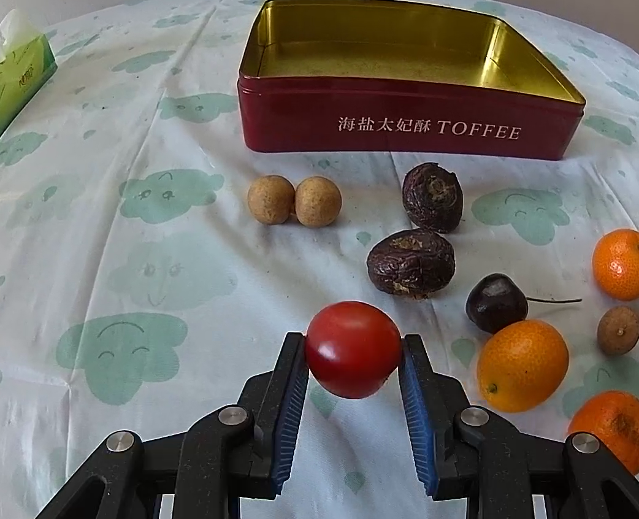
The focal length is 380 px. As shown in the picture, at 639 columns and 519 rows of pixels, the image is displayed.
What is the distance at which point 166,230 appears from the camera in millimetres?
191

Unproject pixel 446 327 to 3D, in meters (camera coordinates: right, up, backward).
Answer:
(0.056, -0.031, -0.160)

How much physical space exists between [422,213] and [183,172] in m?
0.14

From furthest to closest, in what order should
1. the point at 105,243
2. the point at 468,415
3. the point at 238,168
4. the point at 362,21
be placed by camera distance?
the point at 362,21, the point at 238,168, the point at 105,243, the point at 468,415

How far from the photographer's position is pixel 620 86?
34.6 centimetres

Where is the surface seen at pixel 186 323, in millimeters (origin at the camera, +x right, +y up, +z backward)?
(-60, -29, -161)

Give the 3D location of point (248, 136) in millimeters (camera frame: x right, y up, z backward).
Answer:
(-44, 75, -221)

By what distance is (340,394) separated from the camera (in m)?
0.12

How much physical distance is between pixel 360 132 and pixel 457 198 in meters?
0.07

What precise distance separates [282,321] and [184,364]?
47 millimetres

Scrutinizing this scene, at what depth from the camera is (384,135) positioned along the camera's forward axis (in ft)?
0.72

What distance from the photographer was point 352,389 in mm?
113

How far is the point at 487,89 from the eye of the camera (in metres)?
0.19

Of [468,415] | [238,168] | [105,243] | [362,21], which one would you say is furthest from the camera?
[362,21]

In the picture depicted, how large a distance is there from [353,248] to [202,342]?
84 mm

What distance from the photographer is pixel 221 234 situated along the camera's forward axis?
189 millimetres

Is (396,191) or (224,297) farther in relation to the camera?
(396,191)

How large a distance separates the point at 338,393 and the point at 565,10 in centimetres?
88.9

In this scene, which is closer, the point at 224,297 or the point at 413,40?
the point at 224,297

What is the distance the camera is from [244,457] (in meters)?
0.07

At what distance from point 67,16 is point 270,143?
0.76 meters

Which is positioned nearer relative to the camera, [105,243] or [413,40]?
[105,243]

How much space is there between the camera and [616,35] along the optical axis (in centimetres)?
56.5
